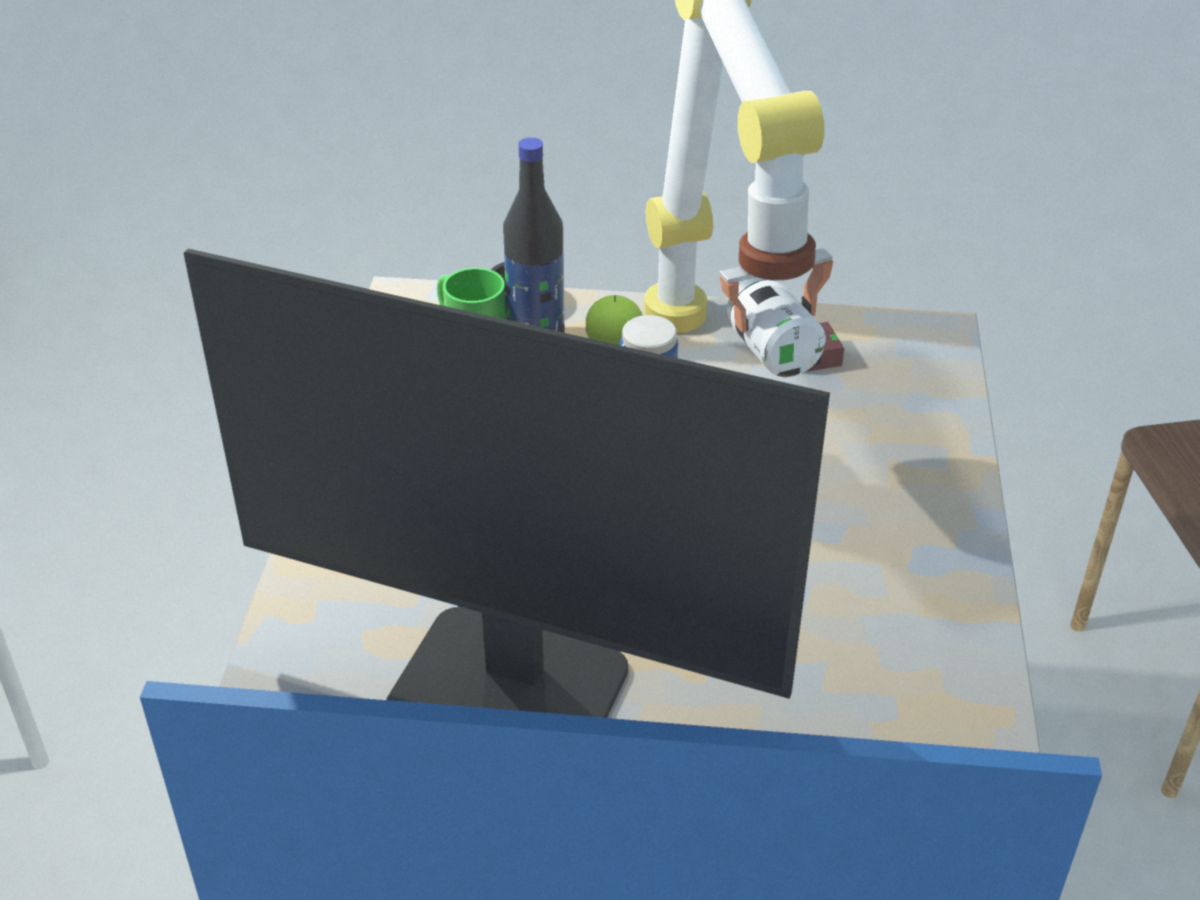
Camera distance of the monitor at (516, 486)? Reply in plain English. It's roughly 1.40 m from the lens.
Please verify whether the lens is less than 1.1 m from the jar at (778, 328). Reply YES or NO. NO
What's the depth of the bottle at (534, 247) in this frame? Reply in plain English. 1.91 m or so.
